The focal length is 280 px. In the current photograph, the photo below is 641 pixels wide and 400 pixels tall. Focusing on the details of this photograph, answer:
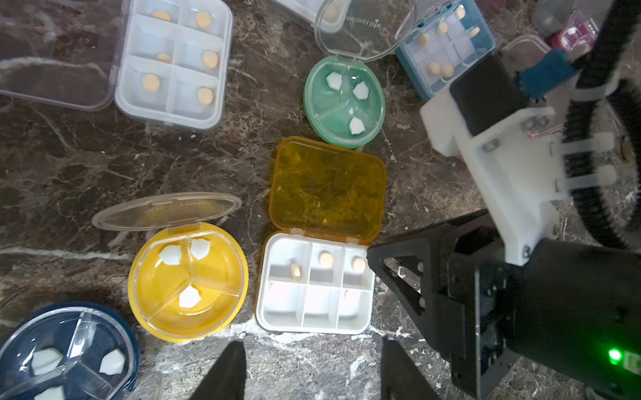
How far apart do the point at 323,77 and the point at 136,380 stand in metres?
0.253

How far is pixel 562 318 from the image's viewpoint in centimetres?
11.7

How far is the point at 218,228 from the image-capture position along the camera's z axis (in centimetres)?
19.3

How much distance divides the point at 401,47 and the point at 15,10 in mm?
288

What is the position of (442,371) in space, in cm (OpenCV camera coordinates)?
(11.6, 15.3, 26.8)

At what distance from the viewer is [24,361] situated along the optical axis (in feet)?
0.506

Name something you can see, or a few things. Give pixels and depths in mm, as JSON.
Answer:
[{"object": "yellow round pillbox", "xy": [188, 280], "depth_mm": 193}, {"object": "blue box", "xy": [446, 45], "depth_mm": 291}, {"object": "white six-cell box", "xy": [174, 52], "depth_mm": 197}]

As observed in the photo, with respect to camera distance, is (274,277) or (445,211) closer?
(274,277)

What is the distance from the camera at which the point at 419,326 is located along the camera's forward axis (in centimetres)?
17.0

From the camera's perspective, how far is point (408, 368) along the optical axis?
0.265ft

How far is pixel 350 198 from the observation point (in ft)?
0.814

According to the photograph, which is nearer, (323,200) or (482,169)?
(482,169)

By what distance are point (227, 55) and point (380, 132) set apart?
145 mm

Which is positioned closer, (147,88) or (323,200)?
(147,88)

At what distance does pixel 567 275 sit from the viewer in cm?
12.0

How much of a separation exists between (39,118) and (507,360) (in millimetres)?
307

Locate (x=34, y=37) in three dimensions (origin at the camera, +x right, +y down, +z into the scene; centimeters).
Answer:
(-18.8, -10.0, 17.5)

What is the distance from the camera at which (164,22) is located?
186mm
